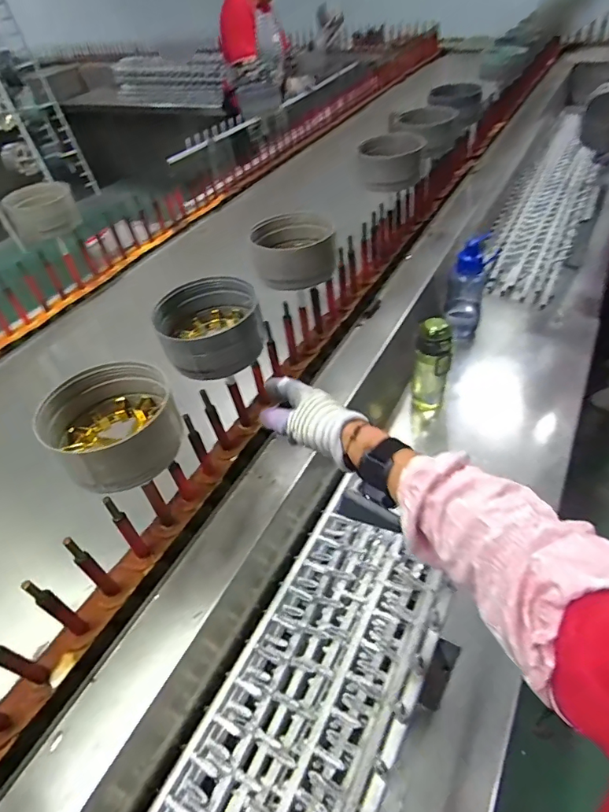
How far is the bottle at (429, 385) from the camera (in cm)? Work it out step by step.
Endpoints: (437, 316), (422, 438)
True span ≈ 25.0 cm
Span in pixels = √((437 - 422)² + (438 - 316)²) = 123 px
Focal length ≈ 460 px
Depth = focal length · true span / span in pixels = 460 · 25.0 / 123 = 93.5 cm
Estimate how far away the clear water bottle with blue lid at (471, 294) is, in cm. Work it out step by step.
Endpoints: (488, 232), (455, 342)
True span ≈ 26.9 cm
Span in pixels = √((488 - 455)² + (342 - 232)²) = 115 px
Depth = focal length · true span / span in pixels = 460 · 26.9 / 115 = 107.6 cm
